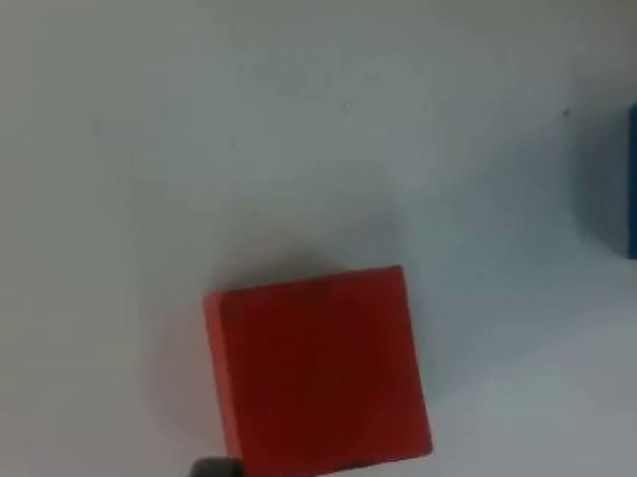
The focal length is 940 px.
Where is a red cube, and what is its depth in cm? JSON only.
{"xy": [313, 355], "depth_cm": 23.3}
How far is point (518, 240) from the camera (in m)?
0.294
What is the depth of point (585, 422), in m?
0.294
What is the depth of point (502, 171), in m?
0.294
